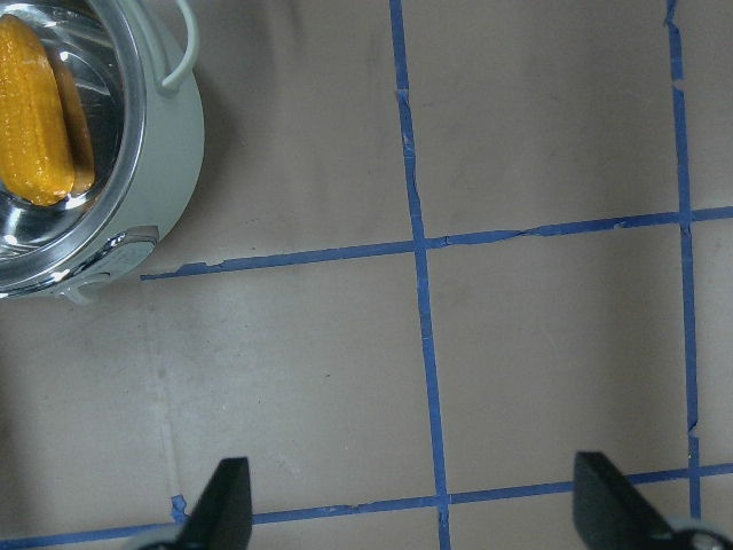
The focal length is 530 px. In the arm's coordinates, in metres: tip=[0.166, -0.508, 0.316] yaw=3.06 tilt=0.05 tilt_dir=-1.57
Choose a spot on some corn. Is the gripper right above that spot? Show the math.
Corn: pixel (37, 165)
Where the gripper would land: (385, 326)
Error right in the picture ~ -0.247 m
Error up in the picture ~ 0.133 m
Picture right, in the arm's axes = (cos(yaw), sin(yaw)) = (cos(3.06), sin(3.06)) = (-0.997, 0.082)
Picture up, in the arm's axes = (-sin(yaw), cos(yaw)) = (-0.082, -0.997)
Move = error right * picture right + error up * picture up = -0.247 * (-0.997, 0.082) + 0.133 * (-0.082, -0.997) = (0.235, -0.153) m
Target = tip + move = (0.166, -0.508) + (0.235, -0.153) = (0.401, -0.661) m
Length of the move = sqrt(0.235**2 + (-0.153)**2) = 0.280 m
Lined up (within 0.02 m)? 0.280 >= 0.02, so no
